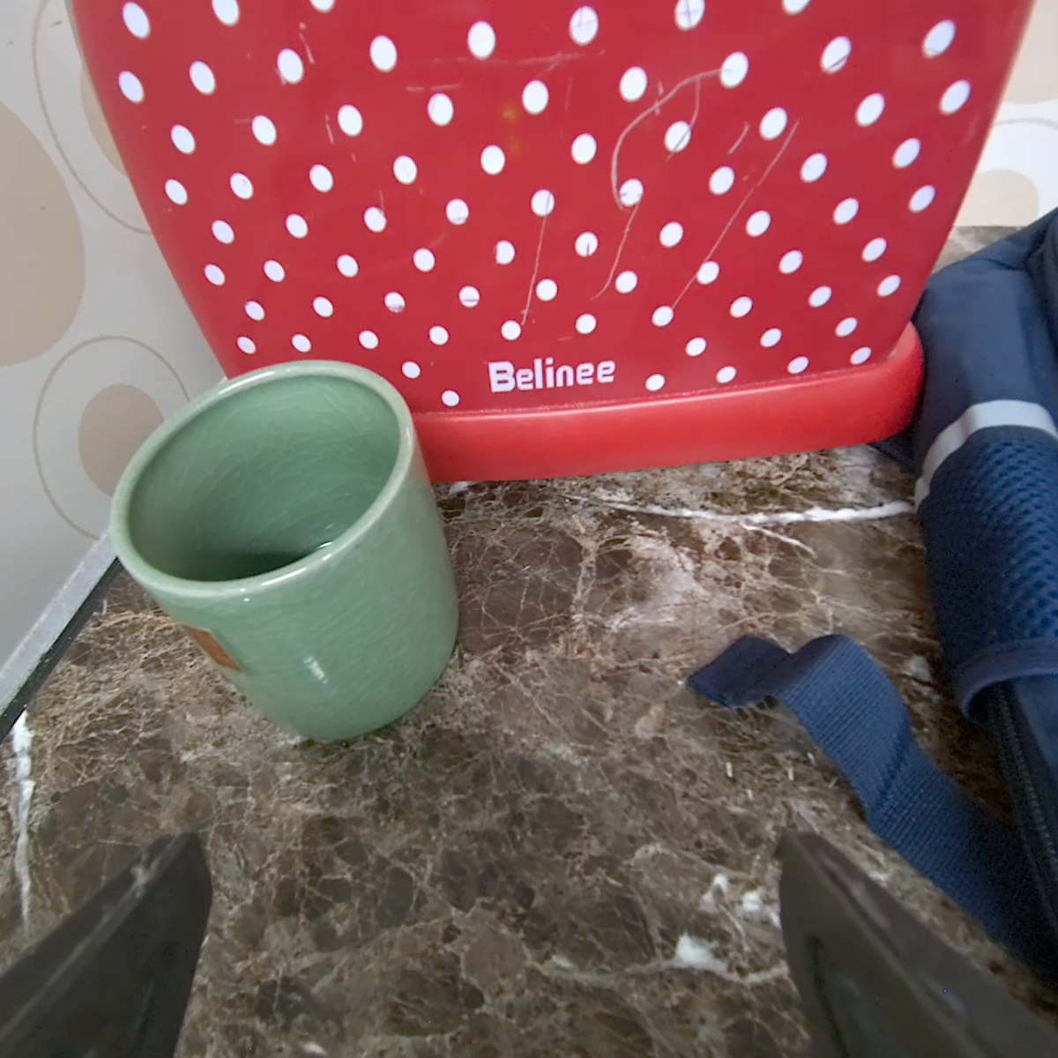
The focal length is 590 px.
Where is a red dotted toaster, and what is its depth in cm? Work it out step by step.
Location: (608, 218)
Edges: (157, 239), (944, 239)
Size in pixels = 944 − 157 = 787 px
Real size ≈ 23.7 cm
Distance = focal length × real size / size in pixels = 590 × 23.7 / 787 = 17.8 cm
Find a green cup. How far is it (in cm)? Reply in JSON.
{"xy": [279, 538], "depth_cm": 21.5}
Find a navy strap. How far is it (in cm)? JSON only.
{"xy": [825, 681], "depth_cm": 16.1}
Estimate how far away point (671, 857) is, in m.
0.16
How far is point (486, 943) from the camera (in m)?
0.15
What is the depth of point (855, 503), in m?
0.22
